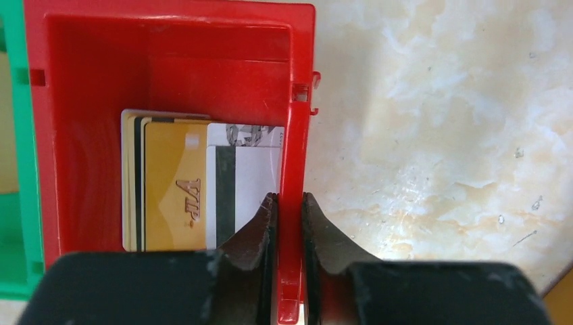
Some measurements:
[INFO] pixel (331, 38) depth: 7 inches.
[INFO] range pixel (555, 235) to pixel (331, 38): 8 inches.
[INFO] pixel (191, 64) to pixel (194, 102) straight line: 1 inch.
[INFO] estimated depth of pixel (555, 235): 8 inches.
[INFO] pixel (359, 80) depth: 8 inches.
